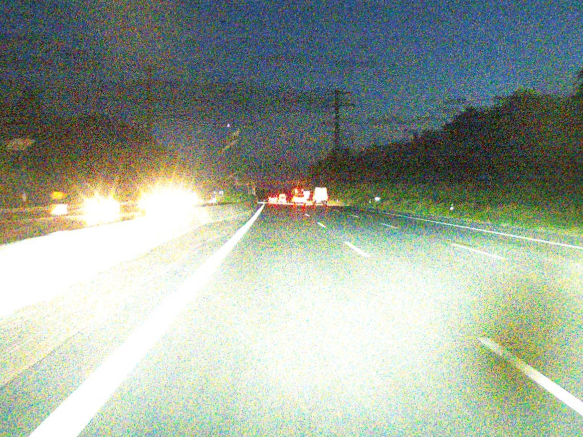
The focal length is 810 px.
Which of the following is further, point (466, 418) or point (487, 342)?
point (487, 342)

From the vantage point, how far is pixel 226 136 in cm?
7380

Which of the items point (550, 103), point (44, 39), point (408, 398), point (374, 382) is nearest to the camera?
point (408, 398)

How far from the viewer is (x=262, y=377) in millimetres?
6802

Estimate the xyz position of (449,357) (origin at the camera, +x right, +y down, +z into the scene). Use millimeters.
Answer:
(1505, 1262, 7738)

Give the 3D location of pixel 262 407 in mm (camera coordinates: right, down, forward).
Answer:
(-202, 1289, 5855)

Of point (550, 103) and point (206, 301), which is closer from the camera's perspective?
point (206, 301)

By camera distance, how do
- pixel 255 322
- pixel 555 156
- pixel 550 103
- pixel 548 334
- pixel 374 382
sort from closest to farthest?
pixel 374 382, pixel 548 334, pixel 255 322, pixel 555 156, pixel 550 103

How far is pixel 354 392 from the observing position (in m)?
6.33

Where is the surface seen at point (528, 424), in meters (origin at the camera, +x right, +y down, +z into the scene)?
(1.63, 1.35, 5.61)

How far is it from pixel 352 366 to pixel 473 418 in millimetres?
1723

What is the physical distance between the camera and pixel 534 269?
17343mm

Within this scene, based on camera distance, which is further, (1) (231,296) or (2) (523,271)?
(2) (523,271)

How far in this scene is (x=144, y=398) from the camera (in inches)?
239

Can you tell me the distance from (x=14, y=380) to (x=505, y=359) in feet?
14.4

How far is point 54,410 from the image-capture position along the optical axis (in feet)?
18.8

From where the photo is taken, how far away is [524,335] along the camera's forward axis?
906cm

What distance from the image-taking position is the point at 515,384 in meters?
6.62

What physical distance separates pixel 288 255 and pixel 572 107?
38.8 m

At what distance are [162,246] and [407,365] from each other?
16033 mm

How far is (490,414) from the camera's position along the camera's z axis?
5.76 metres

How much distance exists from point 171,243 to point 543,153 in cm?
3678

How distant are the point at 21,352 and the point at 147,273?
740 centimetres
